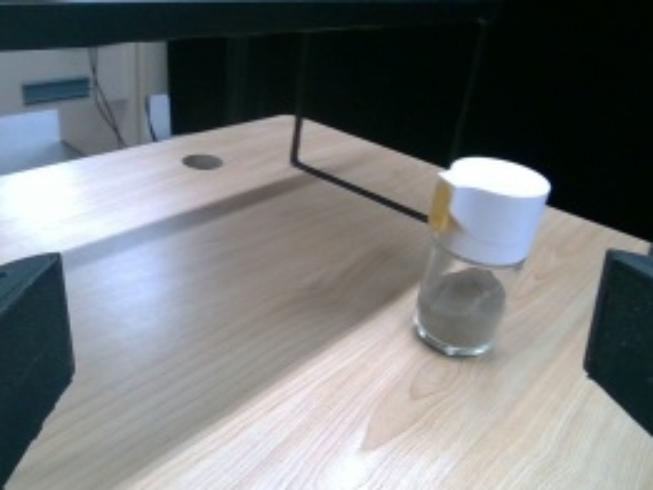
> Jaw opening for the white cap at pixel (491,191)? (Unit: inches) Leave out the unit.
2.5
